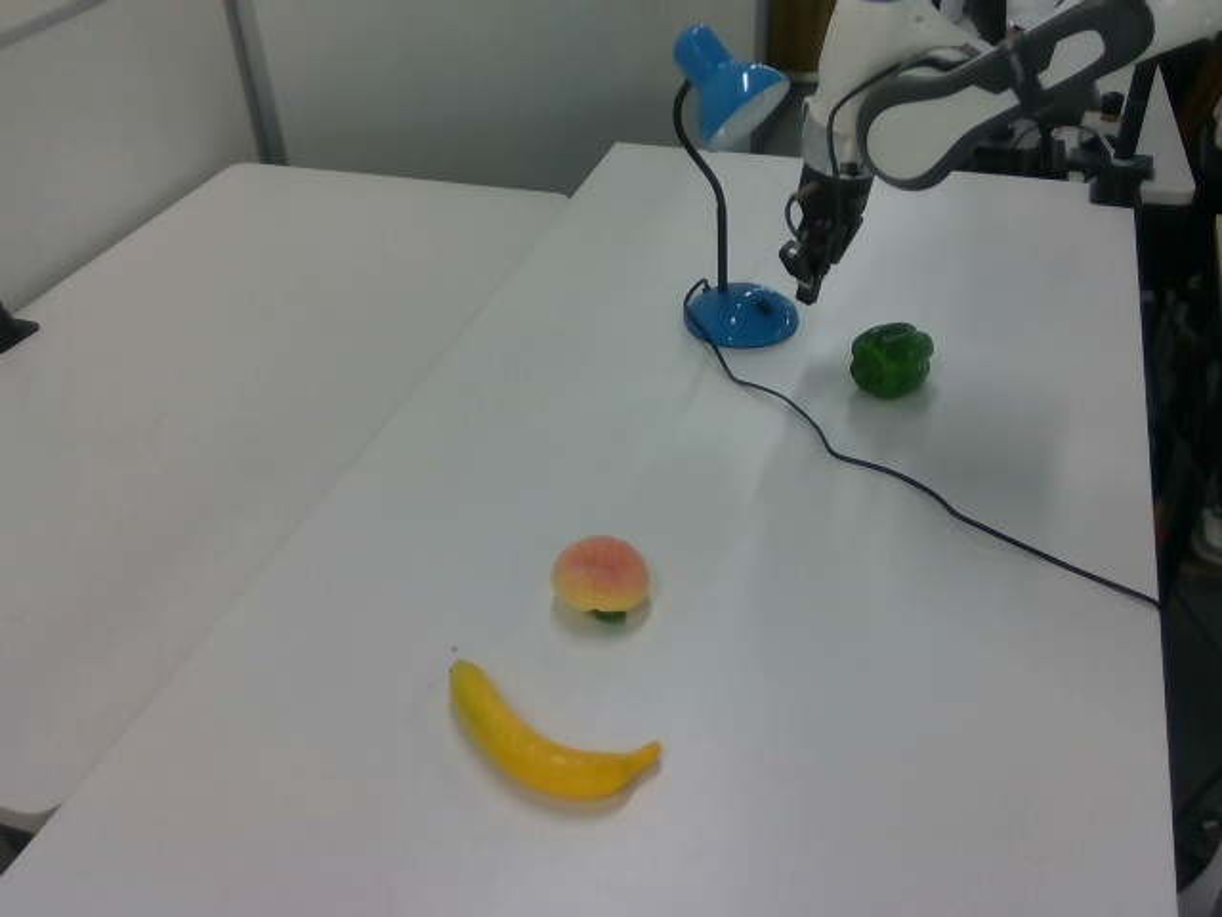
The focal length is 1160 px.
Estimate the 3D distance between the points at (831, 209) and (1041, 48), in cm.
30.0
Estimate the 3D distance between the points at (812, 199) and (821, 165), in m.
0.045
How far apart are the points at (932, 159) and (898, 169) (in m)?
0.031
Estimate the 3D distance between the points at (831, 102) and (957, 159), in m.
0.166
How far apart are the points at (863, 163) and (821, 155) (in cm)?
4.2
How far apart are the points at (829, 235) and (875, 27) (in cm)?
23.5
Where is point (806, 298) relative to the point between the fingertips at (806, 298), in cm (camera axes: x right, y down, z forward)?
-0.3, 0.2, -1.6
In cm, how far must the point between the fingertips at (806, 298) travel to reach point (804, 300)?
1.7
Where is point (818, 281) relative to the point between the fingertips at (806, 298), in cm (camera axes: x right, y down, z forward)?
0.8, -1.5, -2.8
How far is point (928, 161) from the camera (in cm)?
101.7
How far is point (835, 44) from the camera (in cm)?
109.4
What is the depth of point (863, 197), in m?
1.204
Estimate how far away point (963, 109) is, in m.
0.984
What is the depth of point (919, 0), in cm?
106.0
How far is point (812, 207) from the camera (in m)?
1.210
